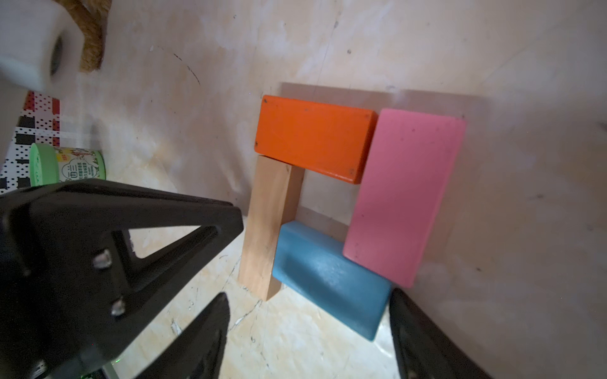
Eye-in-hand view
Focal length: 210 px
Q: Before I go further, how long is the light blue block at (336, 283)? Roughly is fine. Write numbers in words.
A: six centimetres
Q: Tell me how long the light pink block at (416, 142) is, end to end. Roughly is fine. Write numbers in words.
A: six centimetres
